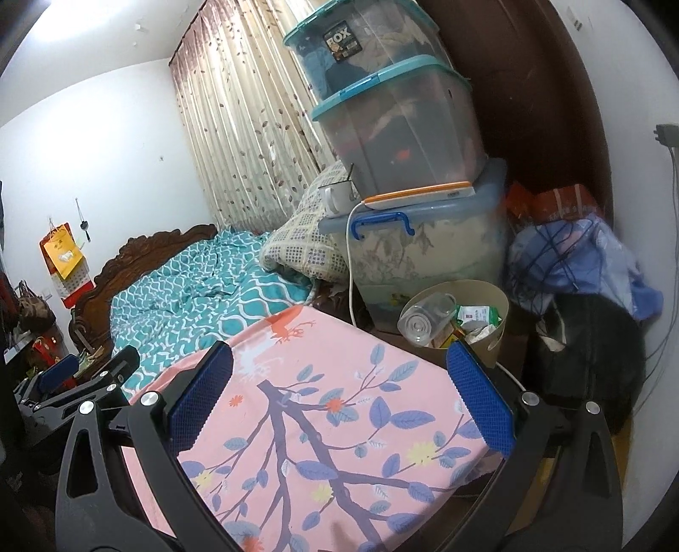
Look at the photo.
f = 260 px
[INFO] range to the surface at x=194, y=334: 32.9in
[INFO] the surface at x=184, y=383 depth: 3.1in
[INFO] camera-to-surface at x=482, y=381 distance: 3.1in
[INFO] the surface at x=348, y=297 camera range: 32.5in
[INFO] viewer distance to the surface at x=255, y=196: 73.7in
